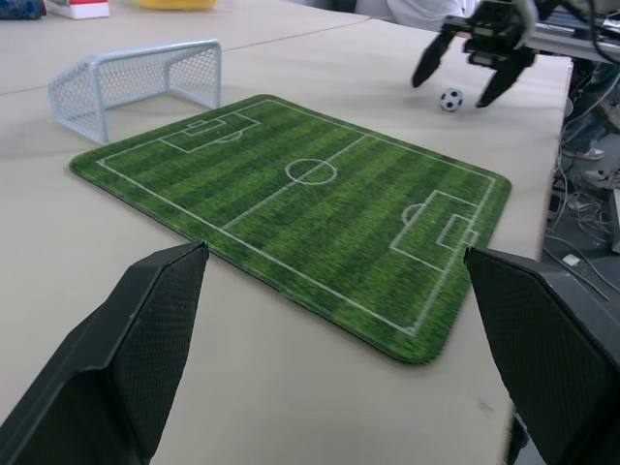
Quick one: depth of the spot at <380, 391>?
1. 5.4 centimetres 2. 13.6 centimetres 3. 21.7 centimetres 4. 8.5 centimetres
2
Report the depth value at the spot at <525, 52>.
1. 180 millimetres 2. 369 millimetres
2
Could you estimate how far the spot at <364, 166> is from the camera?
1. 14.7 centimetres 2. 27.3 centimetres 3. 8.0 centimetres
2
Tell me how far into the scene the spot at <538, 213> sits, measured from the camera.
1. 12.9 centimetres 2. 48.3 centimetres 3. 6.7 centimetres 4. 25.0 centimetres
4
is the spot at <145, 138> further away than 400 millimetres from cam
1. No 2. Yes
1
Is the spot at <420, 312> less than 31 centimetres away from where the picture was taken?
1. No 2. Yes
2
